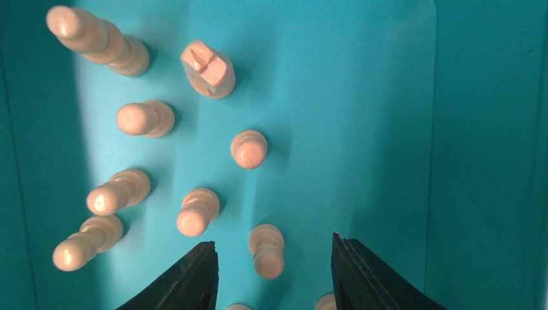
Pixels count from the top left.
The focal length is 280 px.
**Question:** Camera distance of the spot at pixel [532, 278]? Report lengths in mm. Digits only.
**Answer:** 84

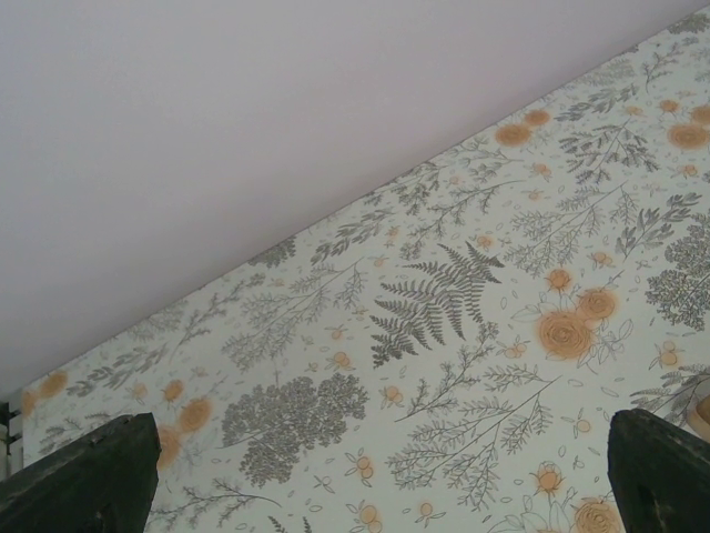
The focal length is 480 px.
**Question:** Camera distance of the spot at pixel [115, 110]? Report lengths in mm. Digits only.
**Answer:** 403

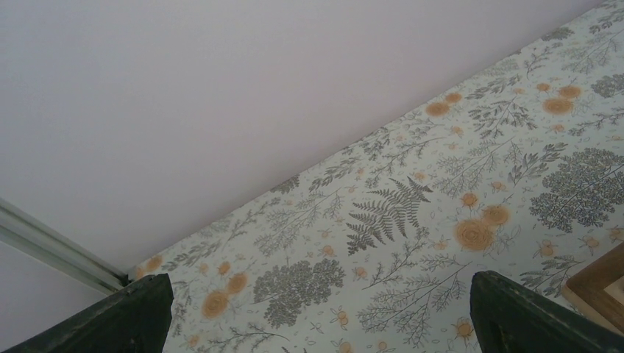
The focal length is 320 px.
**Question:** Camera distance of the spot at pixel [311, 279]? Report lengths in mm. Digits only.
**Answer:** 432

